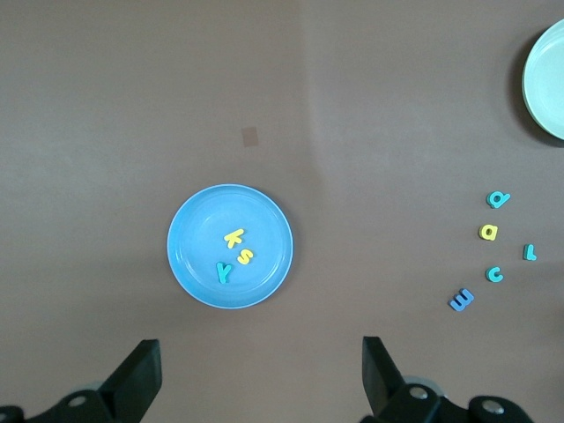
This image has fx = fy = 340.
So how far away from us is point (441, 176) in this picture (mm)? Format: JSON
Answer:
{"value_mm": 555}
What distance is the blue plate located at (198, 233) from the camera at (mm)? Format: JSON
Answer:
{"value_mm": 553}
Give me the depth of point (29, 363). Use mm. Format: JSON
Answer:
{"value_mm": 573}
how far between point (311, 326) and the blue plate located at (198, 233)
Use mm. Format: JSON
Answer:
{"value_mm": 243}
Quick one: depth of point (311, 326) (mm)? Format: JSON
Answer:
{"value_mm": 571}
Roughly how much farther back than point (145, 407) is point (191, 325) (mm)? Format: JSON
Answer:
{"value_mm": 439}
